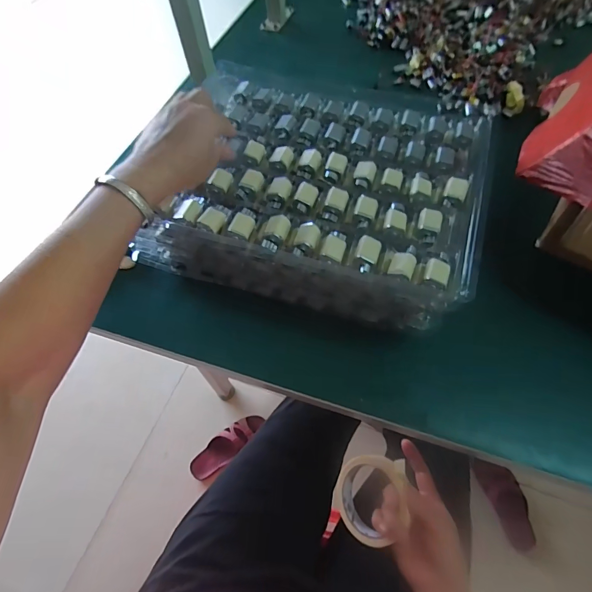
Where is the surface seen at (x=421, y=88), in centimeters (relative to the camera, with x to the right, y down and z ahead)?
(21.5, -35.6, 63.8)

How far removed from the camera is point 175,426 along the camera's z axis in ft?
3.51

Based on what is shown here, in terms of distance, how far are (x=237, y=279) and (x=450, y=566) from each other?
386 millimetres

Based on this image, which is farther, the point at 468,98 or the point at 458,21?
the point at 458,21

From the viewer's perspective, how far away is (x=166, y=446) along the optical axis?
106.0 centimetres

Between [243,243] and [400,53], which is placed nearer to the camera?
[243,243]

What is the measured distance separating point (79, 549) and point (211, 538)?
689 mm

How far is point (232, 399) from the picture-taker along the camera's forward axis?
1.12 meters

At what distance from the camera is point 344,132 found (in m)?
0.43

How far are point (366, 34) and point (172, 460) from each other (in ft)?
3.79

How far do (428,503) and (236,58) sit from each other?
807 millimetres

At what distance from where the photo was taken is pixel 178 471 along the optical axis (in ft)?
3.47

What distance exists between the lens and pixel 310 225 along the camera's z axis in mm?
344

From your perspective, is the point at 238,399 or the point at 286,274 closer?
the point at 286,274

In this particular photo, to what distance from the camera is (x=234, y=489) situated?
46.7 cm

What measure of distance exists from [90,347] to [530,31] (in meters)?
1.10

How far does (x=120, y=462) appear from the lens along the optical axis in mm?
952

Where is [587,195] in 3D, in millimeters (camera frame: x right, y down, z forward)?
(272, -94, 345)

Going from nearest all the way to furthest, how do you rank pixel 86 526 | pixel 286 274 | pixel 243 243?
pixel 243 243 < pixel 286 274 < pixel 86 526

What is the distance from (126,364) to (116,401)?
0.09m

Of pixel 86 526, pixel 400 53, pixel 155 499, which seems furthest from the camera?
pixel 155 499

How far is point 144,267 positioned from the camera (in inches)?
18.47

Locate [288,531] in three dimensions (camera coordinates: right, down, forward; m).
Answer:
(-0.009, 0.293, 0.461)
